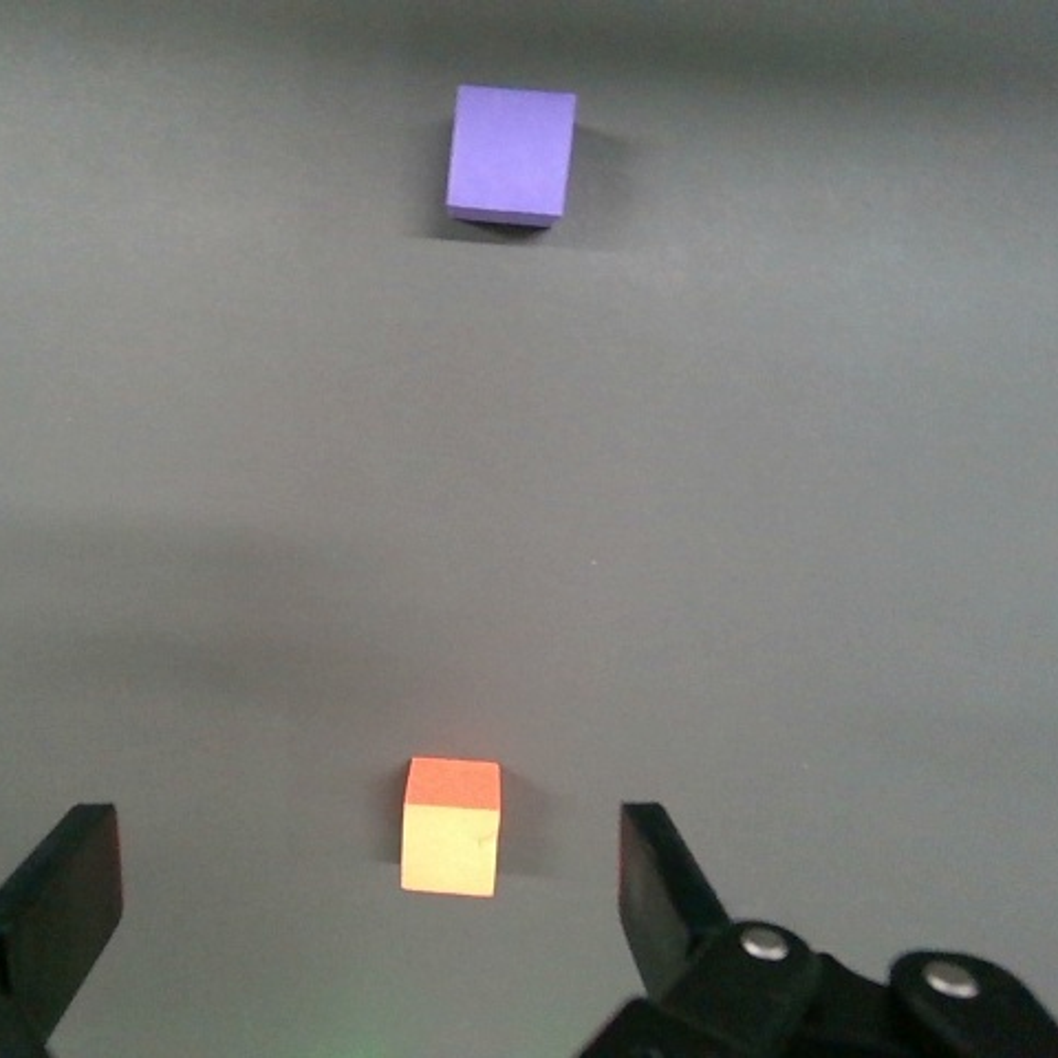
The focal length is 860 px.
1. Suppose the photo is turned upside down. Does the orange block near x=455, y=794 end up nearer the top than the purple block near x=514, y=133?
yes
2. If the robot must leave behind whichever item appears nearer the top of the photo, which of the purple block near x=514, y=133 or the orange block near x=455, y=794 does it take?
the orange block
